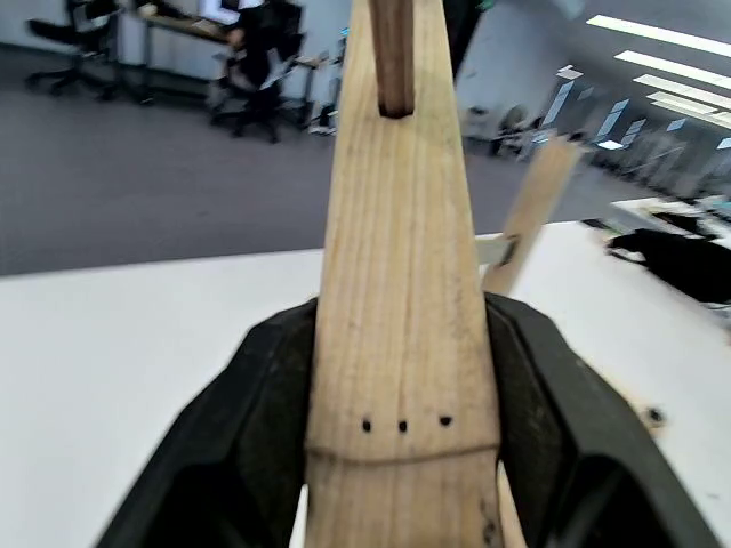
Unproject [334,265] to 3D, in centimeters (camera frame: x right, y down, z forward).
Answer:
(-1.2, -0.7, 8.9)

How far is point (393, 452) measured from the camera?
0.070 meters

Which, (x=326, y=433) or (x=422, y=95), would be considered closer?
(x=326, y=433)

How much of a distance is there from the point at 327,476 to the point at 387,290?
0.042 metres

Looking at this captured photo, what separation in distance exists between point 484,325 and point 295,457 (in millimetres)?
50

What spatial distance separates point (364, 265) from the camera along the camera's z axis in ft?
0.289

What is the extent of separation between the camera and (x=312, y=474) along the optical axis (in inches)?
2.80

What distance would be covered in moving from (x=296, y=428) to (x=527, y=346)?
0.048m

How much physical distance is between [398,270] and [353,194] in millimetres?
28

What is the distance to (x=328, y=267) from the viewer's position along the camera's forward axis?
0.090m

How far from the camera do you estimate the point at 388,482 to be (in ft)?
0.225

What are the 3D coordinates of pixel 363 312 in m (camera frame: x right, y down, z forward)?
(-0.004, 0.005, 0.082)

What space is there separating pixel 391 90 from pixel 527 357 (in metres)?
0.085

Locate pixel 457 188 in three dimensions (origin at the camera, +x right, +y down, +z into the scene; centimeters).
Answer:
(2.2, -2.9, 9.8)

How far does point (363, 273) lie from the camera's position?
87 millimetres

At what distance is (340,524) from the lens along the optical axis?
0.221 feet

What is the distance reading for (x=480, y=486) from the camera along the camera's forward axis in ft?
0.223

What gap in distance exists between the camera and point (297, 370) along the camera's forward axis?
72mm

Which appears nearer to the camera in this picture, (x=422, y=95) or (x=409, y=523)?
(x=409, y=523)

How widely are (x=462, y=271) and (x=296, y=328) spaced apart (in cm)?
4.3
